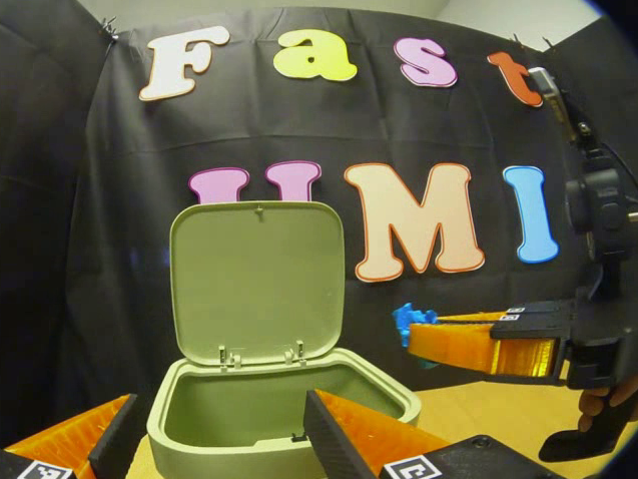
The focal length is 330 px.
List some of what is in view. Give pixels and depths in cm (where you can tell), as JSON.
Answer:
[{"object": "bin", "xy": [254, 477], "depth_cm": 15.6}, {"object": "crumpled paper", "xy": [411, 317]}, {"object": "worktop", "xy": [487, 412]}]

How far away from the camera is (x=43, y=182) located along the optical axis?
0.498m

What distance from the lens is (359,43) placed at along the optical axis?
78.0 centimetres

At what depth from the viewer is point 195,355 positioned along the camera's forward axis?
31.8 cm

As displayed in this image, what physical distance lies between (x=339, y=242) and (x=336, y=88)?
0.597 metres

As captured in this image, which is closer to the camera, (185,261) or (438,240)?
(185,261)

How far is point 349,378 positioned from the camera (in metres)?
0.345

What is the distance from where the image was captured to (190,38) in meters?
0.736

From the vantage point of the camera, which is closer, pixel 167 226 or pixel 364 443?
pixel 364 443

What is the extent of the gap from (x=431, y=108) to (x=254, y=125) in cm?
48.3

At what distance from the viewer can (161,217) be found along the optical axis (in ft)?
2.325

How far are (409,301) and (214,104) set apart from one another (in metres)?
0.728

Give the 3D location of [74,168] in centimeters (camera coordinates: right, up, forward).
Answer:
(-60.5, 22.2, 62.4)

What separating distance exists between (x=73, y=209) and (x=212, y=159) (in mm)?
393

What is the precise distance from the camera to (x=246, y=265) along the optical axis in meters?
0.331

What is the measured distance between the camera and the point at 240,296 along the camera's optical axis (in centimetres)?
33.2

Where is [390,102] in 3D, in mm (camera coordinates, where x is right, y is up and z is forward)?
(212, 402, 770)

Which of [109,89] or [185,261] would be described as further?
[109,89]
